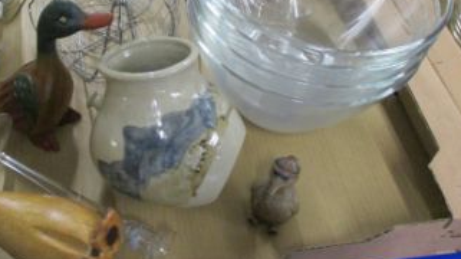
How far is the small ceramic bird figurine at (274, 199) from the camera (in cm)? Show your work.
Endpoints: (278, 156), (274, 233)
True size ~ 5.4 cm
Size in pixels = sqrt((278 - 274)**2 + (233 - 156)**2) = 77 px
Focal length ~ 560 px
Distance = focal length * true size / size in pixels = 560 * 5.4 / 77 = 39.3 cm
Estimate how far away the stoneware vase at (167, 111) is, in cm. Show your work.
Endpoints: (168, 36), (168, 205)
True size ~ 10.8 cm
Size in pixels = 205 - 36 = 169 px
Distance = focal length * true size / size in pixels = 560 * 10.8 / 169 = 35.8 cm
